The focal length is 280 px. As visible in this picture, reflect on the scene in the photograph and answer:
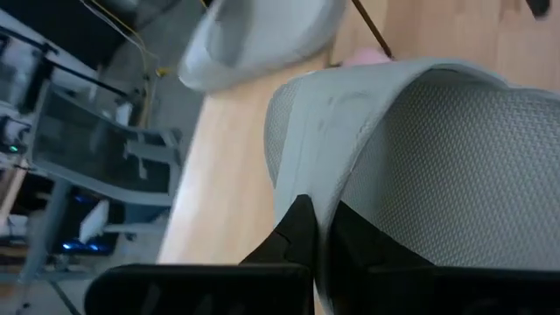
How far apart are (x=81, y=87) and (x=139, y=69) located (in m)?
0.681

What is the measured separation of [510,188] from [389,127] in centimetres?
5.4

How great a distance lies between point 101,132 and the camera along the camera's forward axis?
53.56 inches

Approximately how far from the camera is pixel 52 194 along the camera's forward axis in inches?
92.80

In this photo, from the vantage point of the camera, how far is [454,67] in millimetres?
101

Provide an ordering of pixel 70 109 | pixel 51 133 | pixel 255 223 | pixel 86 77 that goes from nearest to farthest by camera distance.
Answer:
pixel 255 223, pixel 51 133, pixel 70 109, pixel 86 77

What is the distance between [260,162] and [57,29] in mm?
4515

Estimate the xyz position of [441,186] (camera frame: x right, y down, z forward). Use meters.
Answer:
(0.074, 0.012, 0.130)

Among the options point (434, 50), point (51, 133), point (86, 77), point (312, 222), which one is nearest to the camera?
point (312, 222)

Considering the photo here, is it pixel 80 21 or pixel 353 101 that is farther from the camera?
pixel 80 21

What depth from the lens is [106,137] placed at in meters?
1.368

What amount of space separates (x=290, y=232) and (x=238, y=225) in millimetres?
226

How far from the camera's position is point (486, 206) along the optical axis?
0.118 metres

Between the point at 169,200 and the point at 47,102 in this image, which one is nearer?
the point at 47,102

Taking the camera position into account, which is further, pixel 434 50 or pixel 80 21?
pixel 80 21

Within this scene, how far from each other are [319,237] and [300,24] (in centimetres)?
24.5

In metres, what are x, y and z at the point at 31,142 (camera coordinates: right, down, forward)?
(-0.926, -0.067, 1.032)

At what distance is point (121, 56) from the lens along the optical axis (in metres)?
4.015

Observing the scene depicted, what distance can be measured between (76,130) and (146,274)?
1509 millimetres

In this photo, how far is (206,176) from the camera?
348 millimetres

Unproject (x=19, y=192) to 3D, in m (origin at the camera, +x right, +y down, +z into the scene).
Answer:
(-2.234, 0.277, 2.385)

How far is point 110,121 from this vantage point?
1445mm

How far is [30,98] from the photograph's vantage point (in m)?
2.676
